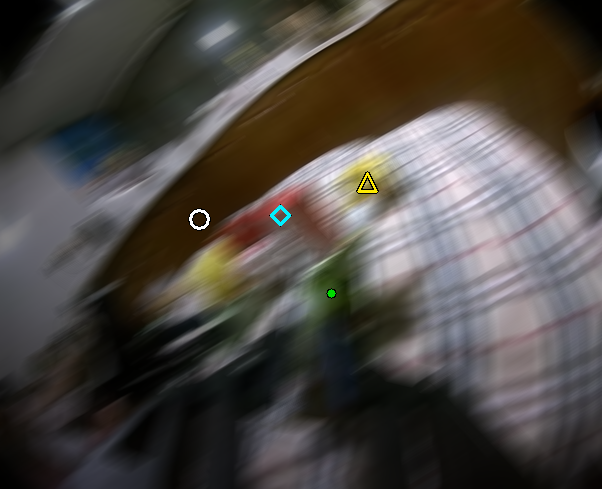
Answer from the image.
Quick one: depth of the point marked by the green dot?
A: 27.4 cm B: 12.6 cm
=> B
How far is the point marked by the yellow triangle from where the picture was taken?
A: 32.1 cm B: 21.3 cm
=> B
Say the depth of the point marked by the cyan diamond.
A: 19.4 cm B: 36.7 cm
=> A
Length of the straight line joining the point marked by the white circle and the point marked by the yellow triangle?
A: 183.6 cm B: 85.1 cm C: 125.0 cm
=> C
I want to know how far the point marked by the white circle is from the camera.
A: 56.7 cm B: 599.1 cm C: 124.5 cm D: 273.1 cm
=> C
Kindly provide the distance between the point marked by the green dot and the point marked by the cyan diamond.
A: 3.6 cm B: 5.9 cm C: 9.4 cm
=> C
